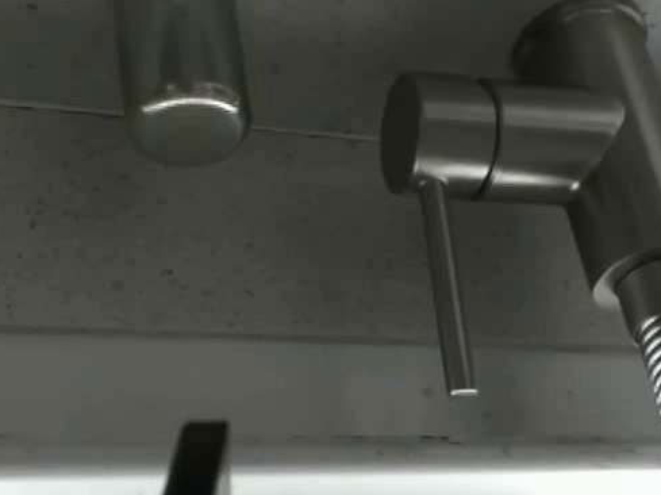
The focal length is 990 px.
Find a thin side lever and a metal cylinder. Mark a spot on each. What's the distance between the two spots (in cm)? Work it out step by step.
Thin side lever: pixel (446, 288), depth: about 33.5 cm
Metal cylinder: pixel (179, 49), depth: about 32.5 cm
Gap across the image: about 11.8 cm
Depth gap = 33.5 - 32.5 = 1.0 cm
Total distance = sqrt(gap across the image^2 + depth gap^2) = sqrt(11.8^2 + 1.0^2) = 11.8 cm
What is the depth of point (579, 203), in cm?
36.4
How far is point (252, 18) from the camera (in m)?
0.378
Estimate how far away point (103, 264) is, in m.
0.372
